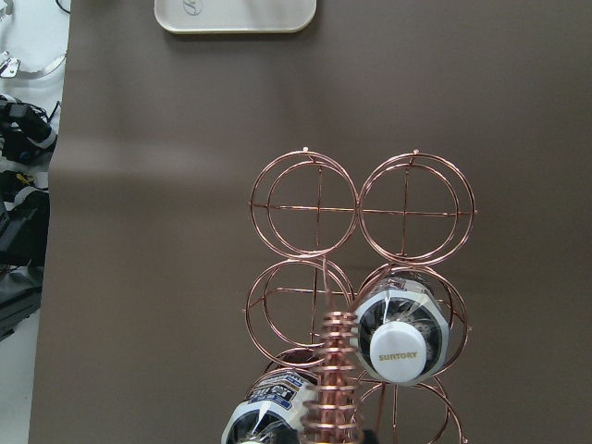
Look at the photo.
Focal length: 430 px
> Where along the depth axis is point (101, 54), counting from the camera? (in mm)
It's 613 millimetres away.
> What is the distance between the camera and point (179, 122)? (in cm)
Maybe 59.5 centimetres.
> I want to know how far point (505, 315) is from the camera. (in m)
I'd say 0.529 metres.
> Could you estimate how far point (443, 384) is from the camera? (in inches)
The camera is 21.1 inches from point (443, 384).
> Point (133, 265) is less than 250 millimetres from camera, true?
no
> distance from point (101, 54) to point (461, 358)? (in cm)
Just about 63.8 centimetres.
